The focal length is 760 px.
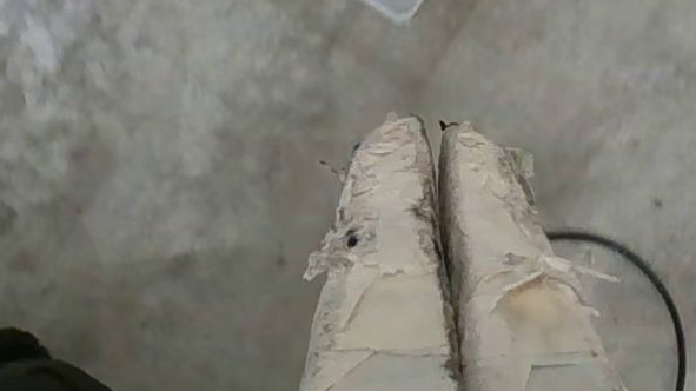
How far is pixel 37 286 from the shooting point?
64.0 cm

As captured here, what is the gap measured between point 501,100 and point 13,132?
405 millimetres

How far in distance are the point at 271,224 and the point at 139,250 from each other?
113mm

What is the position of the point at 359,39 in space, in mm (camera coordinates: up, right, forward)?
(126, 9, 612)

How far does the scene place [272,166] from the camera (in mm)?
620

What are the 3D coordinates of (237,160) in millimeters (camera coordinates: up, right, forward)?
(28, -91, 622)

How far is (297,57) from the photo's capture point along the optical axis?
0.62 meters

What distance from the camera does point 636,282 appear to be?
59.3cm

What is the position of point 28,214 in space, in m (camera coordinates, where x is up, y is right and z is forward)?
(-0.016, -0.268, 0.640)

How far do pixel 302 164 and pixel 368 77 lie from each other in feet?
0.29

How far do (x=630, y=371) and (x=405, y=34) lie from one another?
12.77 inches

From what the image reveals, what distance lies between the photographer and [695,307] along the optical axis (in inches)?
23.27

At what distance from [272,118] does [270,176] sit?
47 mm

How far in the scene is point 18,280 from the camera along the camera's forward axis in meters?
0.64

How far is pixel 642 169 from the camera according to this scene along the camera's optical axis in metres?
0.59

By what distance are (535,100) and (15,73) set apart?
1.412 feet

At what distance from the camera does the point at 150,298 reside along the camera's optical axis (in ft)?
2.07

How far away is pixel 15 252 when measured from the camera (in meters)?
0.64
